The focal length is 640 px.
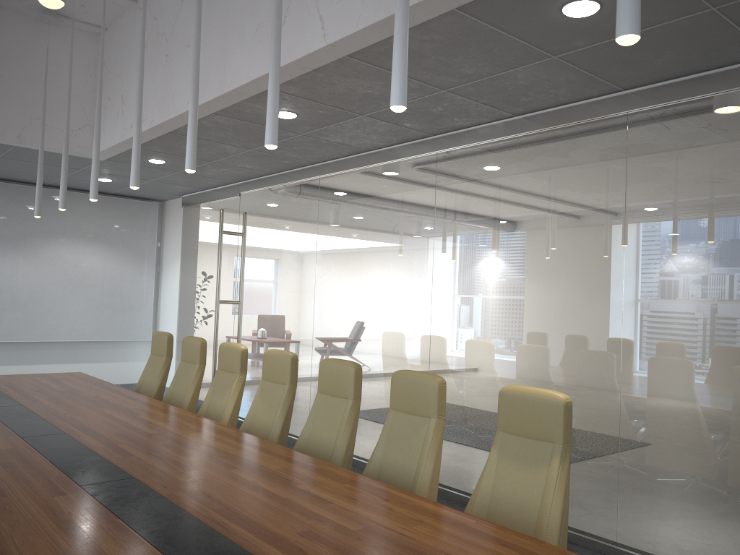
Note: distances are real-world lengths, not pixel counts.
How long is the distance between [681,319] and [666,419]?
2.35 feet

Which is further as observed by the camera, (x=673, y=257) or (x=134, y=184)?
(x=134, y=184)

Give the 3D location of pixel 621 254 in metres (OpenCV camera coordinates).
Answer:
(1.90, -0.17, 4.85)

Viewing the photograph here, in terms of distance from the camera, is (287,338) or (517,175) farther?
(287,338)

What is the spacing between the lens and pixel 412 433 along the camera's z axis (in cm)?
390

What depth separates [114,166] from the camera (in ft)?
28.3

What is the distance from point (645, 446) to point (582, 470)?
57cm

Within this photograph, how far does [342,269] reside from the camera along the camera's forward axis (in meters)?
7.47

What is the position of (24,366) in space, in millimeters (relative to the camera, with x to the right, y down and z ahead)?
(-5548, 1423, 10304)

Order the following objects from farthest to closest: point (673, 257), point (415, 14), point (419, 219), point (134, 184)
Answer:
point (419, 219), point (134, 184), point (673, 257), point (415, 14)

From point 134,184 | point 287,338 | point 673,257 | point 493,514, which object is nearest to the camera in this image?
point 493,514

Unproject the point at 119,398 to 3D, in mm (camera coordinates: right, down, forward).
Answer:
(-2187, 1057, 5598)

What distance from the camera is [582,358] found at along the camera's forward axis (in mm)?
5056

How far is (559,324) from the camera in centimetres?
523

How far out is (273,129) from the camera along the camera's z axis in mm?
3397

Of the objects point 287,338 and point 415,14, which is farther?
point 287,338

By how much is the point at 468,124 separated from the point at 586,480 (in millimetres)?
3238

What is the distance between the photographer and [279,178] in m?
8.59

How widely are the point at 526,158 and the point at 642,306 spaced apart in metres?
1.65

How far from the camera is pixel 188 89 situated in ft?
19.1

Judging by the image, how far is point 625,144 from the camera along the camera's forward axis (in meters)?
4.87

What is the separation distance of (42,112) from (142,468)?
17.8ft

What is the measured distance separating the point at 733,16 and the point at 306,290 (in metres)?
5.49
